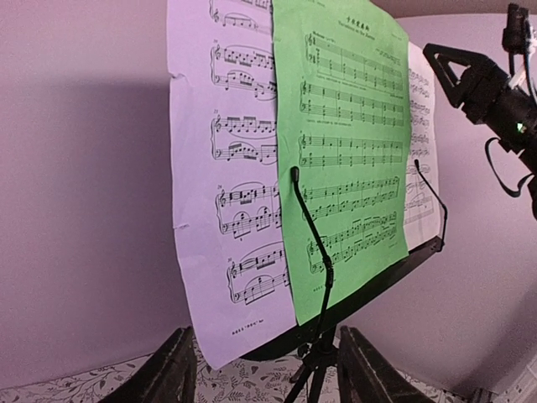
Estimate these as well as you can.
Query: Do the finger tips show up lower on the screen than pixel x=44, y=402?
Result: no
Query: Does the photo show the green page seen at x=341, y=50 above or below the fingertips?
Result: above
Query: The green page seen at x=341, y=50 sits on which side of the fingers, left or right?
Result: right
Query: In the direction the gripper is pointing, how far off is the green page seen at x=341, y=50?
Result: 197mm
